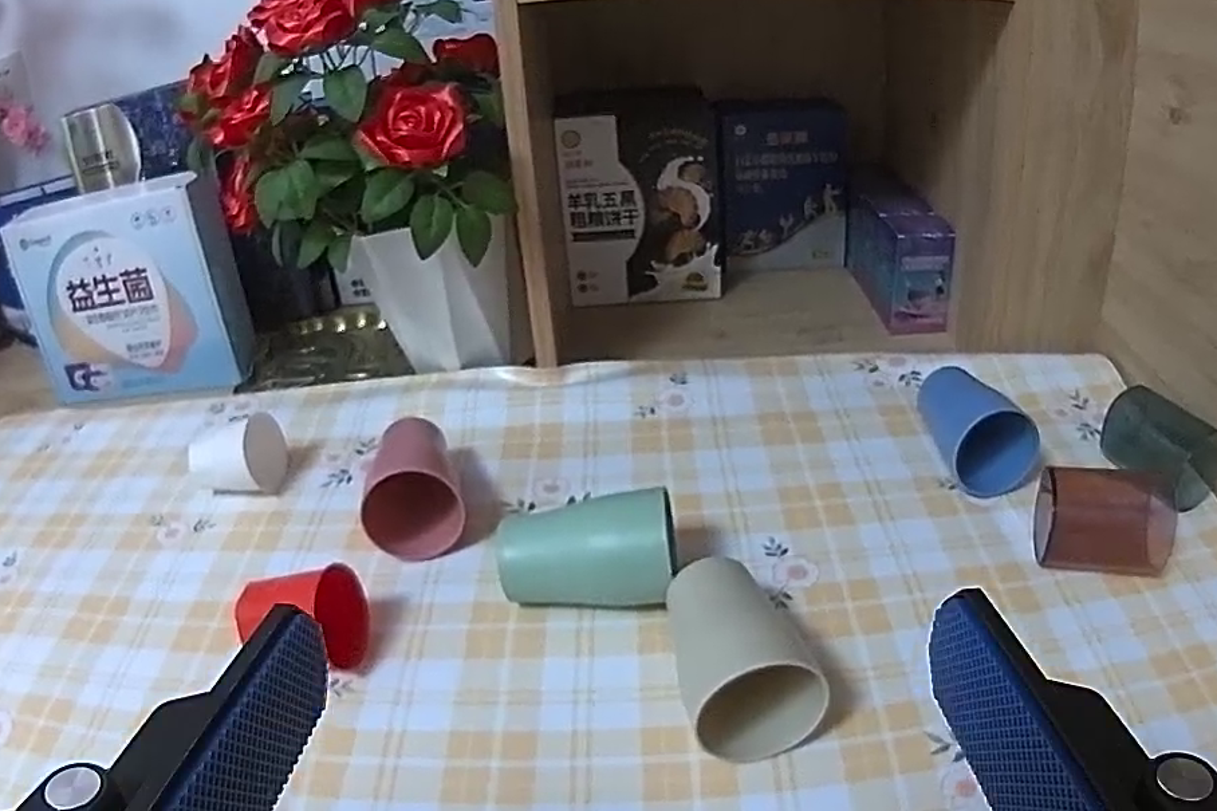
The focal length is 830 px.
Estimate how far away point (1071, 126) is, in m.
0.63
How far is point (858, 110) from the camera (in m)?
0.96
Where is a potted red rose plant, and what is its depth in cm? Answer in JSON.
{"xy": [347, 137], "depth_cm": 60.1}
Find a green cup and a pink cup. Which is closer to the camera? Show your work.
Green cup: pixel (601, 548), depth ≈ 47.9 cm
Pink cup: pixel (414, 519), depth ≈ 58.2 cm
Depths: 47.9 < 58.2
Answer: green cup
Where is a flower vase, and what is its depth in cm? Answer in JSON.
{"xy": [444, 307], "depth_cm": 72.8}
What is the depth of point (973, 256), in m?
0.75
